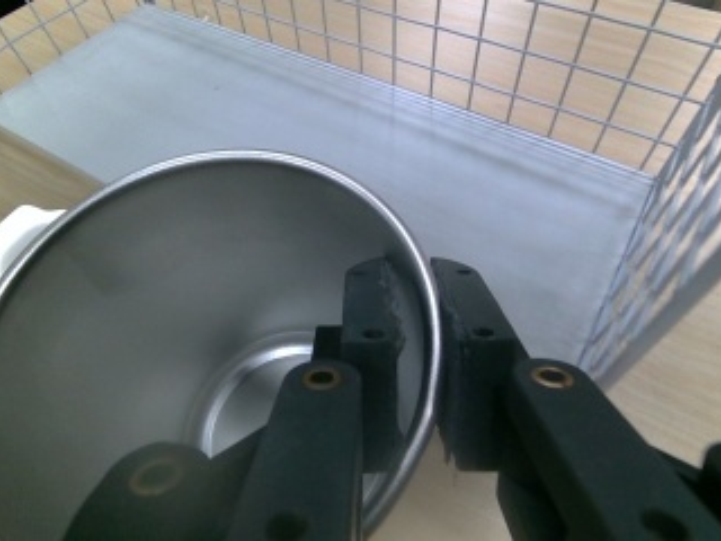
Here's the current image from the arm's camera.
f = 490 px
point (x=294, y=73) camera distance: 12.7 inches
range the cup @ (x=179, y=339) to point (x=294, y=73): 8.6 inches
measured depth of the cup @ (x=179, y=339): 6.6 inches
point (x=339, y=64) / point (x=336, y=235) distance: 9.5 inches
